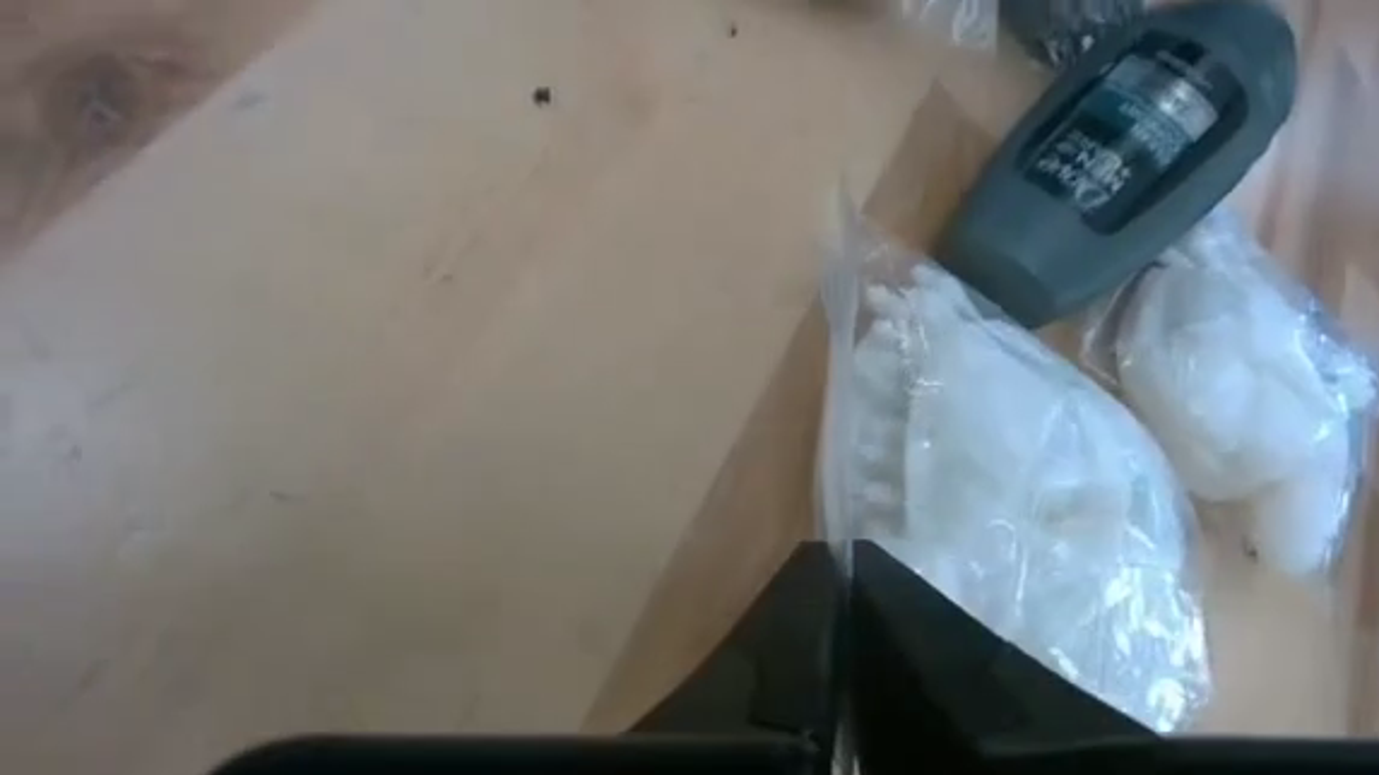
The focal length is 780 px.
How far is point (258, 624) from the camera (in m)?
0.092
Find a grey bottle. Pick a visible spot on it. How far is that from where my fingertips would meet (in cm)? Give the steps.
Where the fingertips would meet: pixel (848, 577), depth ≈ 11.0 cm
Grey bottle: pixel (1115, 148), depth ≈ 15.6 cm
Forward = object depth - fingertip depth = 15.6 - 11.0 = 4.6 cm
Right of the fingertips ≈ 5.8 cm
Down from the fingertips ≈ -7.8 cm
Total distance = √(forward² + right² + down²) = √(4.6² + 5.8² + (-7.8)²) = 10.8 cm
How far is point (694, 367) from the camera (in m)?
0.129
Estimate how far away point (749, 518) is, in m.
0.130
